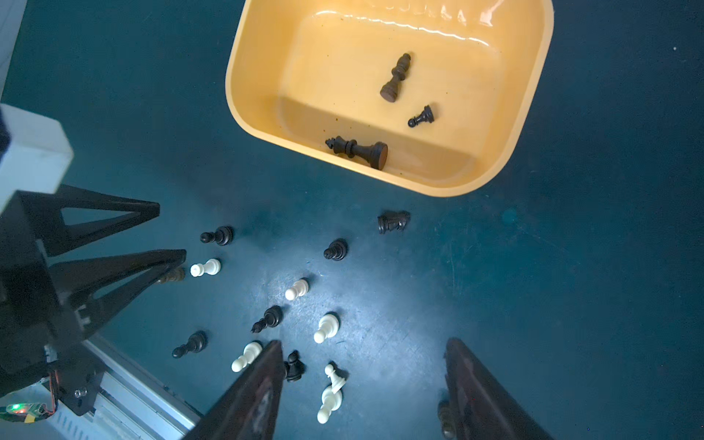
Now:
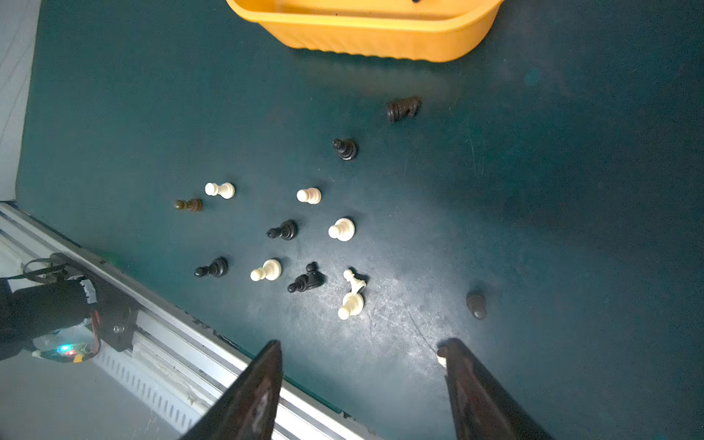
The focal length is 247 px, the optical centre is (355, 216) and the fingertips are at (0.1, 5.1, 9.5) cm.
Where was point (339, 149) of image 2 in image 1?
[329, 255]
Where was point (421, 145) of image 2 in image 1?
[407, 258]
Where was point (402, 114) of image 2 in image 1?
[391, 228]
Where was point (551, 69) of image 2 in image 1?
[525, 212]
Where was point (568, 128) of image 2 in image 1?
[536, 268]
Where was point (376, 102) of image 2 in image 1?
[368, 209]
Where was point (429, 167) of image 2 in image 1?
[412, 279]
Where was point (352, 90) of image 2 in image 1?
[347, 193]
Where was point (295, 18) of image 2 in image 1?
[301, 149]
